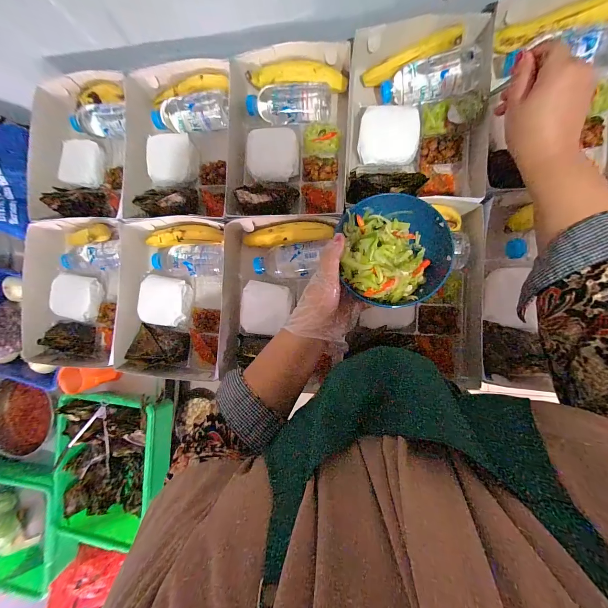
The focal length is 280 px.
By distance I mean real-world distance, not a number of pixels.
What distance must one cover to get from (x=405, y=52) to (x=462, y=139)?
0.554 feet

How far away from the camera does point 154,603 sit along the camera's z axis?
15.0 centimetres

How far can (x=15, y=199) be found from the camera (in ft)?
2.27

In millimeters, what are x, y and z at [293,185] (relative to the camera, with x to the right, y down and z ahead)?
(-18, -213, 497)

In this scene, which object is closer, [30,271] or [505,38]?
[505,38]

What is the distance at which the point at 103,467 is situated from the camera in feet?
2.51

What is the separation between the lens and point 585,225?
27.7 cm

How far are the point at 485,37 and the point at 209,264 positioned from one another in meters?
0.57

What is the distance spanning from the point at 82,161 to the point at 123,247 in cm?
22.4

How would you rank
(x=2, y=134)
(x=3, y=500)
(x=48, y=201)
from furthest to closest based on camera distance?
(x=3, y=500) → (x=2, y=134) → (x=48, y=201)

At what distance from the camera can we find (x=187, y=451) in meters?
0.32

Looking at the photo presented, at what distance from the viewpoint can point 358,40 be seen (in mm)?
456

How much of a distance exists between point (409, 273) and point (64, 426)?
94.5cm

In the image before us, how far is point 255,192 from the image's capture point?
0.46 metres

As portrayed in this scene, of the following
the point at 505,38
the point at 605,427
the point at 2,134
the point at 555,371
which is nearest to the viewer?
the point at 605,427

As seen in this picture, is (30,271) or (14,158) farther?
(14,158)

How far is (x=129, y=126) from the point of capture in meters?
0.52

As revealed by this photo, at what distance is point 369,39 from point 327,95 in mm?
100

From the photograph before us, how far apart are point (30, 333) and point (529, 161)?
33.48 inches

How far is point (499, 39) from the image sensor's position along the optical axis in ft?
1.44

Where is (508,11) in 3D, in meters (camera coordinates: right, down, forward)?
(0.307, -0.440, 0.415)

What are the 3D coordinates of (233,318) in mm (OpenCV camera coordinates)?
(-127, 27, 495)

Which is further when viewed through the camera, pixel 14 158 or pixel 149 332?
pixel 14 158
